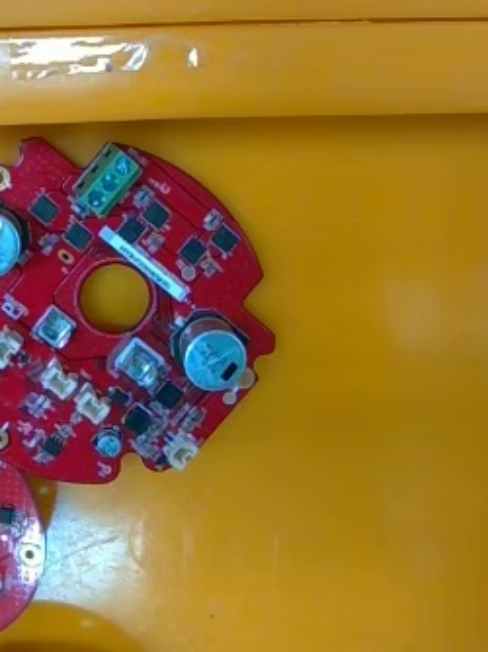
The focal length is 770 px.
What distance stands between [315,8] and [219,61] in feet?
0.058

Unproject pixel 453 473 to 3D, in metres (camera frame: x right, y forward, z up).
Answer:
(0.066, 0.245, -0.046)

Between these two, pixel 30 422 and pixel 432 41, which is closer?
pixel 432 41

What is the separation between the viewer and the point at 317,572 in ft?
0.833

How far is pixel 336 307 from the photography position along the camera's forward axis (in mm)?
218

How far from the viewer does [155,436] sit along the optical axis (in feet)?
0.701

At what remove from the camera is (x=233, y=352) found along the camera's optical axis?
0.195 m

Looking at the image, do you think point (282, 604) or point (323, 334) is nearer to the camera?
point (323, 334)

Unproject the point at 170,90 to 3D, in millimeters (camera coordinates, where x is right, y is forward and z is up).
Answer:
(-12, 129, 40)

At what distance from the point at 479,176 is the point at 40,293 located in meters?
0.121

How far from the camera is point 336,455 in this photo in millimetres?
237

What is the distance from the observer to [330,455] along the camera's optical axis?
23.7 cm

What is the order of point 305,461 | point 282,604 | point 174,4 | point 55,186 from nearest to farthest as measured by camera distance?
point 174,4, point 55,186, point 305,461, point 282,604

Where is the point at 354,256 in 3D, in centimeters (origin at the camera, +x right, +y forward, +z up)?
(3.0, 21.4, 1.9)

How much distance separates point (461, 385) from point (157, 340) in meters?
0.093

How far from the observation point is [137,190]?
0.641 ft

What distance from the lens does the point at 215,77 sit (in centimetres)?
12.9

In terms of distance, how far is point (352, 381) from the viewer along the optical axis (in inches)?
8.98

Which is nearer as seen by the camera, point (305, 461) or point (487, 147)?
point (487, 147)

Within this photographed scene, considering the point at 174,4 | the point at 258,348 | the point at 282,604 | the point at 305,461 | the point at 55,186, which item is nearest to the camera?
the point at 174,4

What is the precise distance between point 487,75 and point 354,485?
5.62 inches

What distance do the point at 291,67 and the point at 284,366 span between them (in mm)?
108

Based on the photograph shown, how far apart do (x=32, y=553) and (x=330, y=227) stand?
0.418 feet
